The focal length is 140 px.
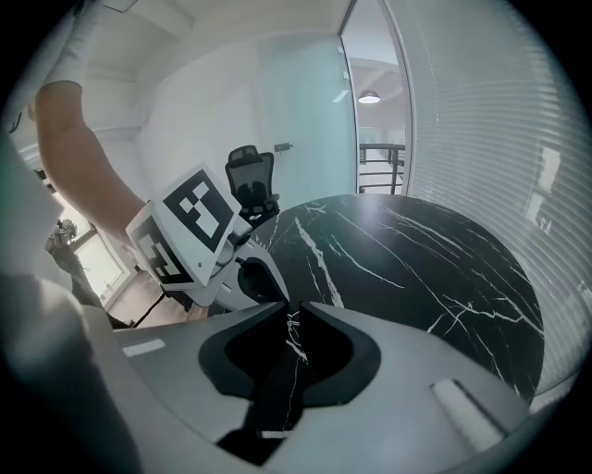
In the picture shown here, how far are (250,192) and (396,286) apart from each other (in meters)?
1.401

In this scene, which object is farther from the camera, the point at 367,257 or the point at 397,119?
the point at 397,119

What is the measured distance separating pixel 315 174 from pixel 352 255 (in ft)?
4.934

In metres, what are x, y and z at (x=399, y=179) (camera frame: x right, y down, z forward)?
(1.625, -0.871, 1.840)

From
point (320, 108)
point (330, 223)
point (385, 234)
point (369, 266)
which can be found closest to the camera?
point (369, 266)

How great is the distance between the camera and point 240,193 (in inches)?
53.26

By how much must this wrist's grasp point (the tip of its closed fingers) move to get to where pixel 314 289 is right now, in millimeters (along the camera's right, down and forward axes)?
(37, 42, 122)

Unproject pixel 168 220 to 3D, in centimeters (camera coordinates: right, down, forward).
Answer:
(-7.7, -0.8, 6.7)

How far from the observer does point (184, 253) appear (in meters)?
0.073

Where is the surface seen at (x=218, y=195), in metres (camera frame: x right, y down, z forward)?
(-0.070, -0.034, 0.113)

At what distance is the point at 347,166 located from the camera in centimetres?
153.3

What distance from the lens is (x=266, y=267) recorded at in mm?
188

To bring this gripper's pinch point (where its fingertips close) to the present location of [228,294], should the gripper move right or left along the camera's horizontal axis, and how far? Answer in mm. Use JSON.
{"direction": "left", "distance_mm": 60}

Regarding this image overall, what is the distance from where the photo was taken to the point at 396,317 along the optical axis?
0.516 feet

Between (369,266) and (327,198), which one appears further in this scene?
(327,198)

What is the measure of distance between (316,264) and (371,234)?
169mm

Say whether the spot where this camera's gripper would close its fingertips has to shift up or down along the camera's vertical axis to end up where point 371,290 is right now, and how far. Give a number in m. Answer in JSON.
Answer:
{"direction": "down", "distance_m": 0.039}

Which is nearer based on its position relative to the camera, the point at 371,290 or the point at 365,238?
the point at 371,290

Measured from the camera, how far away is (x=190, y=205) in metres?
0.083

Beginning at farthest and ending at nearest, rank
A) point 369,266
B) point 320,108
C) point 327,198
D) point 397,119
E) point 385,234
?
point 397,119 → point 320,108 → point 327,198 → point 385,234 → point 369,266

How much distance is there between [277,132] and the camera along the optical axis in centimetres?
133.3

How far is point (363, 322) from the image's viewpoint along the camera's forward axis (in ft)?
0.228

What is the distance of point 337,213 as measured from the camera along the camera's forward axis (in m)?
0.459

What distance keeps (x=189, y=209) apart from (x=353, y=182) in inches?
73.26

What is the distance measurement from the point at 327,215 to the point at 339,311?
1.306ft

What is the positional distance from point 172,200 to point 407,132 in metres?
1.016

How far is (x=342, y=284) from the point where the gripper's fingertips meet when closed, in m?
0.152
